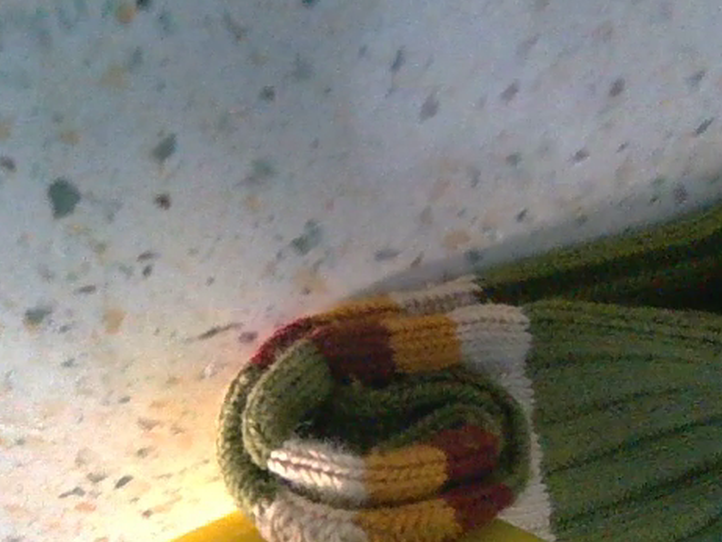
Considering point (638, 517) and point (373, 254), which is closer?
point (373, 254)

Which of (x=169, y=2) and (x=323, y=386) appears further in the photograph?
(x=323, y=386)

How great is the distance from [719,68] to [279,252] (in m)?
0.06

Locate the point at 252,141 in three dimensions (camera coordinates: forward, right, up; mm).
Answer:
(66, -12, 14)

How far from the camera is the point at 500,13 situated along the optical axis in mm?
65

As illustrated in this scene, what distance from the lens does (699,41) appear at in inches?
2.88

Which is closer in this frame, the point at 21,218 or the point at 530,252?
the point at 21,218

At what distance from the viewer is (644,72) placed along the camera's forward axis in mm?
74

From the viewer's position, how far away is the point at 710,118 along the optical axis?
0.262 feet

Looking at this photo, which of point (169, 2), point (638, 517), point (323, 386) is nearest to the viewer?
point (169, 2)

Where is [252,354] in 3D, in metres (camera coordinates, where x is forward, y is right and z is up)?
(0.082, -0.015, -0.011)

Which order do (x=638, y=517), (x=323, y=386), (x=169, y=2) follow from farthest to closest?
(x=638, y=517) → (x=323, y=386) → (x=169, y=2)

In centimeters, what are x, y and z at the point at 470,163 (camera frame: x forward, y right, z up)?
(7.4, 1.3, 1.3)

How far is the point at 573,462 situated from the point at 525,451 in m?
0.02

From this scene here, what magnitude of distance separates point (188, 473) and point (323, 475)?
33 millimetres

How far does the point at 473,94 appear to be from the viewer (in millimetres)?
70

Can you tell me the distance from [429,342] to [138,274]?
0.04 meters

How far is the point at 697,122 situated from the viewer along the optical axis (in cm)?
8.0

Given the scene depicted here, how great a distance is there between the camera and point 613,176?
8.1cm

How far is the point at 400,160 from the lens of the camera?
0.235 ft

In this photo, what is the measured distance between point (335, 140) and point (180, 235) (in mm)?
21

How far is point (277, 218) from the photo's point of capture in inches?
2.82
